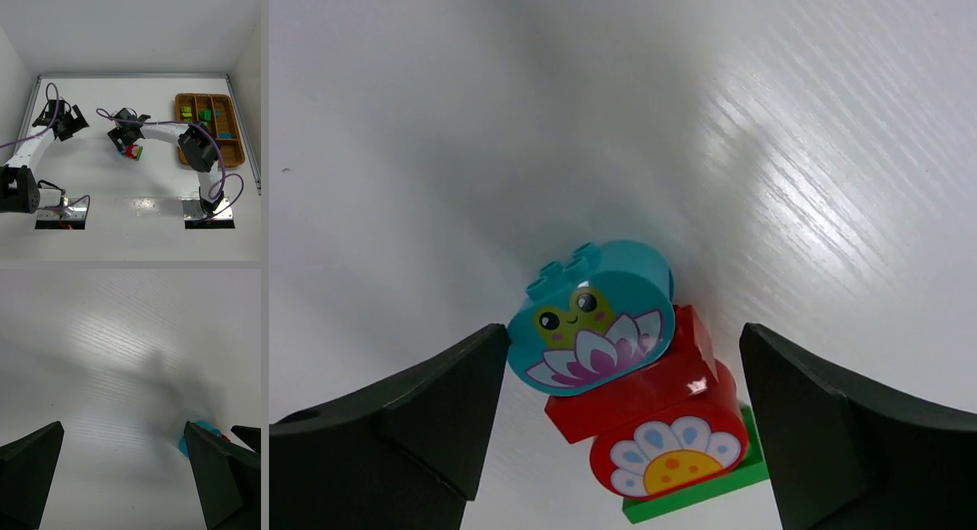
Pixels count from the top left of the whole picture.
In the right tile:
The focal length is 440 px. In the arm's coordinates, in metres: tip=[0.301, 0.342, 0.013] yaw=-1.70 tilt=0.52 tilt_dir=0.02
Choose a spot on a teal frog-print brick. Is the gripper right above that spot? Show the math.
Teal frog-print brick: pixel (589, 315)
Going straight down, the gripper lands at: (622, 333)
Error right in the picture ≈ -0.010 m
Error up in the picture ≈ 0.010 m
Picture right, in the arm's axes = (cos(yaw), sin(yaw)) = (cos(-1.70), sin(-1.70)) = (-0.129, -0.992)
Picture up, in the arm's axes = (-sin(yaw), cos(yaw)) = (0.992, -0.129)
Move = error right · picture right + error up · picture up = -0.010 · (-0.129, -0.992) + 0.010 · (0.992, -0.129) = (0.011, 0.009) m
Goal = tip + move = (0.301, 0.342) + (0.011, 0.009) = (0.312, 0.351) m
Distance to move = √(0.011² + 0.009²) = 0.014 m
Lined up (within 0.02 m)? 0.014 < 0.02, so yes
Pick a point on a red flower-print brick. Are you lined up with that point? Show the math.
Red flower-print brick: pixel (673, 446)
Going straight down, the gripper lands at: (622, 333)
Error right in the picture ≈ 0.019 m
Error up in the picture ≈ -0.044 m
Picture right, in the arm's axes = (cos(yaw), sin(yaw)) = (cos(-1.70), sin(-1.70)) = (-0.129, -0.992)
Picture up, in the arm's axes = (-sin(yaw), cos(yaw)) = (0.992, -0.129)
Move = error right · picture right + error up · picture up = 0.019 · (-0.129, -0.992) + (-0.044) · (0.992, -0.129) = (-0.046, -0.013) m
Goal = tip + move = (0.301, 0.342) + (-0.046, -0.013) = (0.255, 0.329) m
Distance to move = √((-0.046)² + (-0.013)²) = 0.048 m
Lined up (within 0.02 m)? 0.048 ≥ 0.02, so no
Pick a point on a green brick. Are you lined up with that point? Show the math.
Green brick: pixel (700, 499)
Going straight down, the gripper lands at: (622, 333)
Error right in the picture ≈ 0.031 m
Error up in the picture ≈ -0.075 m
Picture right, in the arm's axes = (cos(yaw), sin(yaw)) = (cos(-1.70), sin(-1.70)) = (-0.129, -0.992)
Picture up, in the arm's axes = (-sin(yaw), cos(yaw)) = (0.992, -0.129)
Move = error right · picture right + error up · picture up = 0.031 · (-0.129, -0.992) + (-0.075) · (0.992, -0.129) = (-0.078, -0.021) m
Goal = tip + move = (0.301, 0.342) + (-0.078, -0.021) = (0.223, 0.321) m
Distance to move = √((-0.078)² + (-0.021)²) = 0.081 m
Lined up (within 0.02 m)? 0.081 ≥ 0.02, so no
